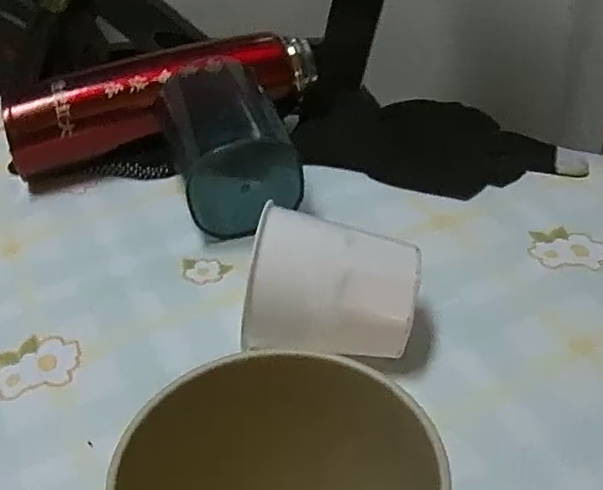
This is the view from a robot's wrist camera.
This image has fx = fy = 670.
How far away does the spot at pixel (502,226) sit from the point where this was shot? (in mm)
360
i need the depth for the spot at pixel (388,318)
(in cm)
25.5
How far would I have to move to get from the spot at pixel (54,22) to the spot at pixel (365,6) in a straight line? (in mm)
421
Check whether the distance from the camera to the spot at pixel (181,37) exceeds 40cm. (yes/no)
yes
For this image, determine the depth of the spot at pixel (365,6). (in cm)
76.2
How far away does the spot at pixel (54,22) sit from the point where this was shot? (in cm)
84.9
